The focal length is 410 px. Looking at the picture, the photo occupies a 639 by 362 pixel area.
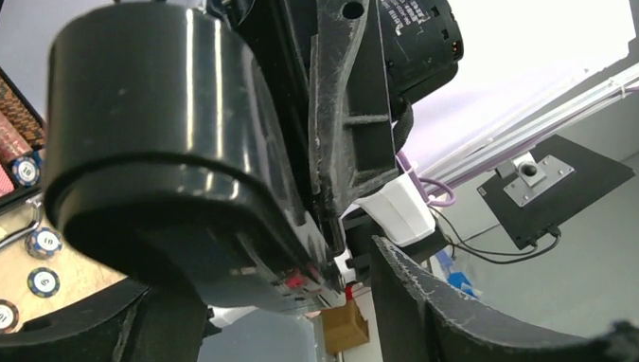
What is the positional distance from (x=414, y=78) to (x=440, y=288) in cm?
18.5

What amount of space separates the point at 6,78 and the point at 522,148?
2.834 ft

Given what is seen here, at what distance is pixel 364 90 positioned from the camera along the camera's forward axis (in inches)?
6.40

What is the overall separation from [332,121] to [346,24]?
4.6 centimetres

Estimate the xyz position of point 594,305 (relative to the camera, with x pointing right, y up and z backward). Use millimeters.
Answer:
(1747, -789, -2588)

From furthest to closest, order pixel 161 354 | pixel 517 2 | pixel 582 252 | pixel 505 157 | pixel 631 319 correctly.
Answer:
pixel 582 252, pixel 631 319, pixel 505 157, pixel 517 2, pixel 161 354

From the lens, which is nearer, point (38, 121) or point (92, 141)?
point (92, 141)

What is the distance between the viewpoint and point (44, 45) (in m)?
0.603

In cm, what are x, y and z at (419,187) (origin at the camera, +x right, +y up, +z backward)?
(12.2, -0.7, -49.7)

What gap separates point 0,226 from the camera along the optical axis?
48.8 cm

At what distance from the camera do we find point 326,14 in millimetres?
140

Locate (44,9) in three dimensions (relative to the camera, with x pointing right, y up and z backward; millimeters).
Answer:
(-398, 249, -574)

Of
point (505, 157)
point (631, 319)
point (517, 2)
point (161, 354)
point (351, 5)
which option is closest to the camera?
point (161, 354)

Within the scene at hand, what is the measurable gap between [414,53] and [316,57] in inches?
5.16

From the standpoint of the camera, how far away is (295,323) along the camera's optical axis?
1.013 metres

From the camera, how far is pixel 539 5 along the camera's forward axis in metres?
0.687

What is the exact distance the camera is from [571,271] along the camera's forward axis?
2.780 meters

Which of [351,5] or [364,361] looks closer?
[351,5]

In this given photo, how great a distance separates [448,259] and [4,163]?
10.173ft

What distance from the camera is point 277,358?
86.6cm

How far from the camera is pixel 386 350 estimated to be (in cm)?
11.5

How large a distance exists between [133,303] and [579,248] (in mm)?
3341

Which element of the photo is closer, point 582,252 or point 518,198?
point 518,198
